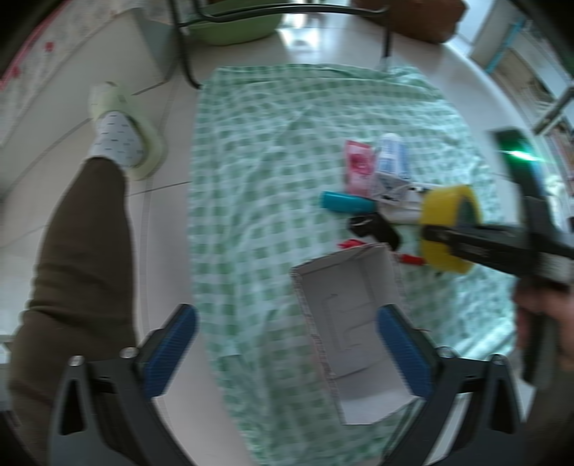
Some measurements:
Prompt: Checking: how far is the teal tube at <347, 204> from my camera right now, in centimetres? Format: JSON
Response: {"answer_cm": 28.5}

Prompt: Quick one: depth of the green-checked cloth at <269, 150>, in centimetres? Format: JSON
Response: {"answer_cm": 33.5}

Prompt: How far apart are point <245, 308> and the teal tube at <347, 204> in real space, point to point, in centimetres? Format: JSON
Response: {"answer_cm": 18.9}

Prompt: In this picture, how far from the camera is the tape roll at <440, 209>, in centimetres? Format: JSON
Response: {"answer_cm": 19.5}

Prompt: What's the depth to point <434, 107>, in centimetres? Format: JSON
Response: {"answer_cm": 35.4}

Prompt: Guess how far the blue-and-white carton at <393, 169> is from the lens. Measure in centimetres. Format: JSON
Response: {"answer_cm": 23.8}

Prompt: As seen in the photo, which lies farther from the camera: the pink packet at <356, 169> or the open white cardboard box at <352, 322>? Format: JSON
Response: {"answer": "pink packet"}

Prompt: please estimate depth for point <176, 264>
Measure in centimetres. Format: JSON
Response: {"answer_cm": 30.1}

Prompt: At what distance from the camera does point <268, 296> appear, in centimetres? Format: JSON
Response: {"answer_cm": 27.6}

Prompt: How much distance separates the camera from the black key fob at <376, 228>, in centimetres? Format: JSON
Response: {"answer_cm": 27.9}

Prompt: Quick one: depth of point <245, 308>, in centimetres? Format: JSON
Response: {"answer_cm": 27.0}

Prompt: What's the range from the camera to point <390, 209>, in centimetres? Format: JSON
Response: {"answer_cm": 28.6}

